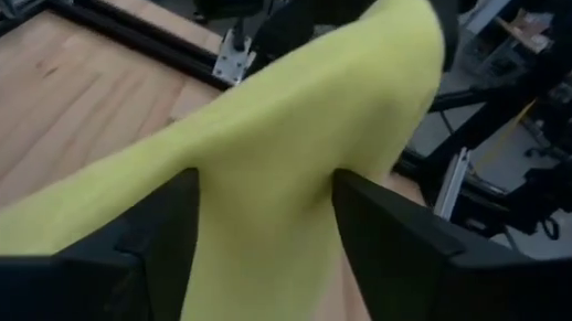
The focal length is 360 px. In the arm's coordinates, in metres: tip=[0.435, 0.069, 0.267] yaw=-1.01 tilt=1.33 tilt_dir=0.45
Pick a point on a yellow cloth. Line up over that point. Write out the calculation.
Yellow cloth: pixel (324, 115)
Spot straight below the gripper: (275, 187)
Gap right in the picture ≈ 0.001 m
Gap up in the picture ≈ 0.003 m
Picture right, in the arm's axes = (cos(yaw), sin(yaw)) = (cos(-1.01), sin(-1.01)) = (0.532, -0.847)
Picture up, in the arm's axes = (-sin(yaw), cos(yaw)) = (0.847, 0.532)
Move = gap right × picture right + gap up × picture up = 0.001 × (0.532, -0.847) + 0.003 × (0.847, 0.532) = (0.003, 0.001) m
New position = tip + move = (0.435, 0.069) + (0.003, 0.001) = (0.438, 0.070) m
Length of the move = √(0.003² + 0.001²) = 0.003 m
Lined up already (within 0.02 m)? 0.003 < 0.02, so yes
